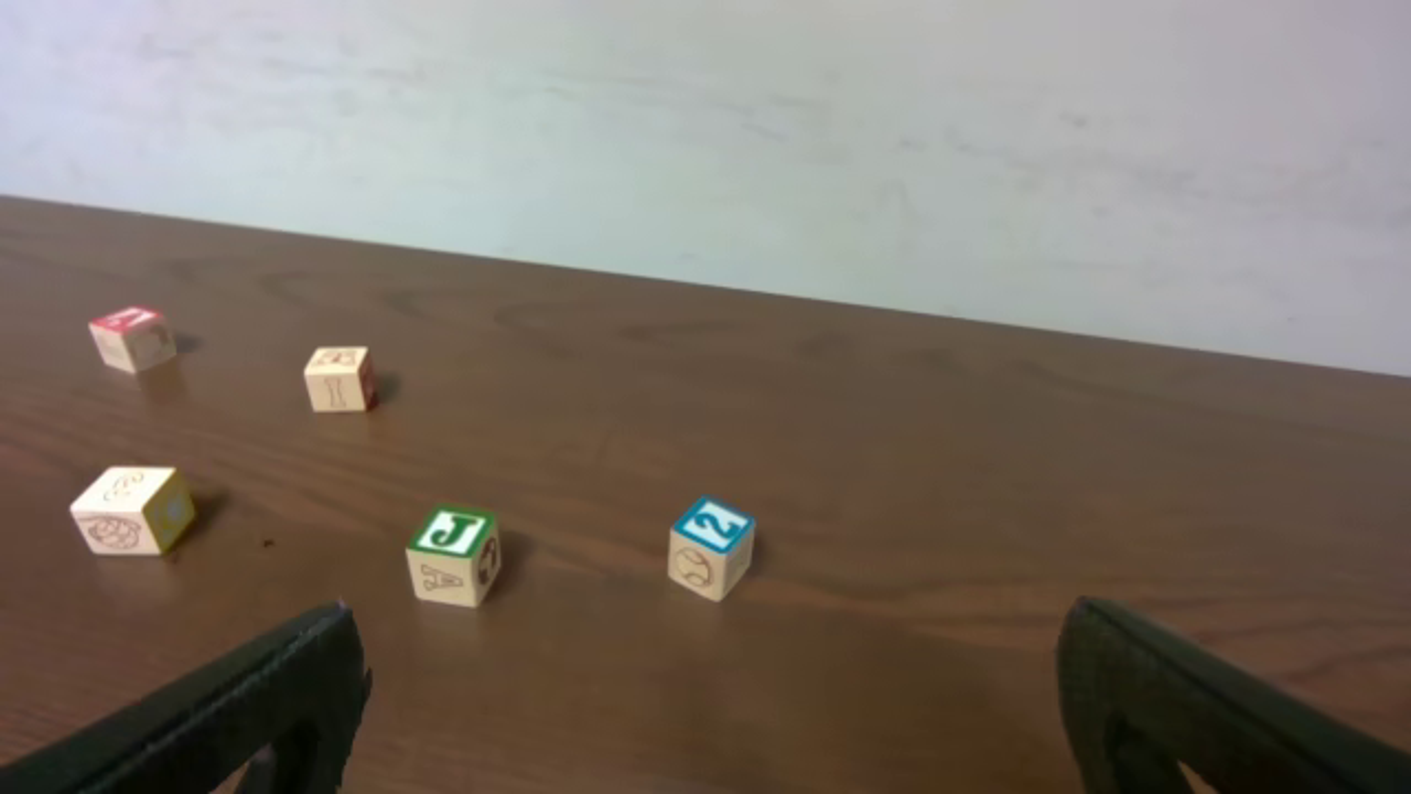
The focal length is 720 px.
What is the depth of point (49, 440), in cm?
39.3
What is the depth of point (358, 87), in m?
0.635
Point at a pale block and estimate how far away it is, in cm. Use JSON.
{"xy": [453, 550], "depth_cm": 30.4}
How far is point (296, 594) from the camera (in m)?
0.316
